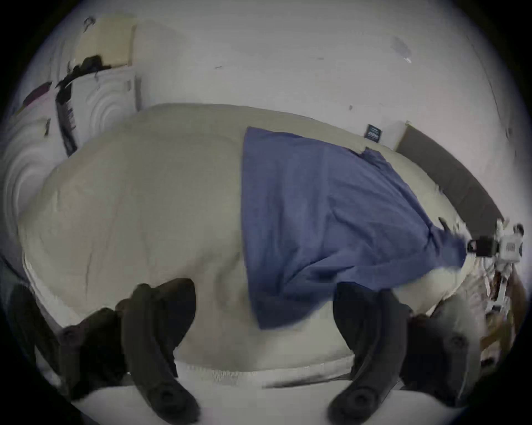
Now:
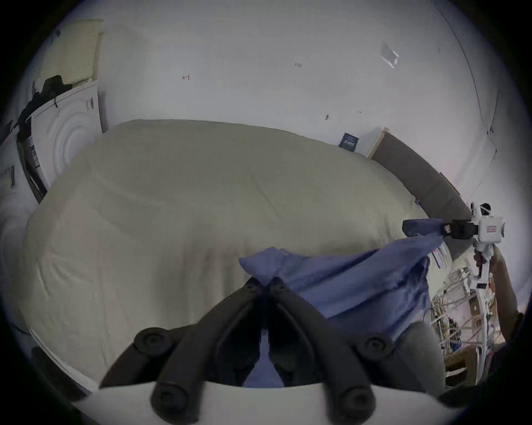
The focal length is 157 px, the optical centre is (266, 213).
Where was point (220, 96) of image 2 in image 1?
[251, 85]
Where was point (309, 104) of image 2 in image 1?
[334, 94]
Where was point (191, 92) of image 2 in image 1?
[224, 80]
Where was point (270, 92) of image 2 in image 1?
[297, 82]
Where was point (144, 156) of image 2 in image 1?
[183, 119]
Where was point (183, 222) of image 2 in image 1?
[223, 151]
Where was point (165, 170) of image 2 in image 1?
[205, 125]
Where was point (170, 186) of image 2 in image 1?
[210, 133]
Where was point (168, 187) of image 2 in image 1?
[208, 133]
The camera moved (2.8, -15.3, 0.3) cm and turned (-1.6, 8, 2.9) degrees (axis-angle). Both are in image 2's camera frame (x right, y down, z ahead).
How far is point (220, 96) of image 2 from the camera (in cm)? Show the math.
Same point in image 1: (251, 85)
Lens distortion: too large to triangulate
Estimated depth ≈ 75.6 cm
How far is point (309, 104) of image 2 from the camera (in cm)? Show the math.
Same point in image 1: (334, 94)
Lens distortion: too large to triangulate
Estimated depth ≈ 87.9 cm
